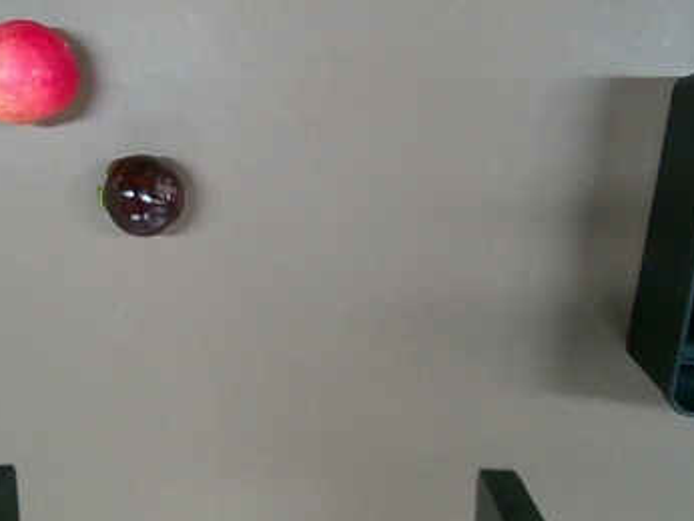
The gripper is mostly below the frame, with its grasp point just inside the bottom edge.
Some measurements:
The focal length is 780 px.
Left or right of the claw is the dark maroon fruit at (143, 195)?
left
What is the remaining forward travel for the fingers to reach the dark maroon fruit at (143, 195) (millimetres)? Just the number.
403
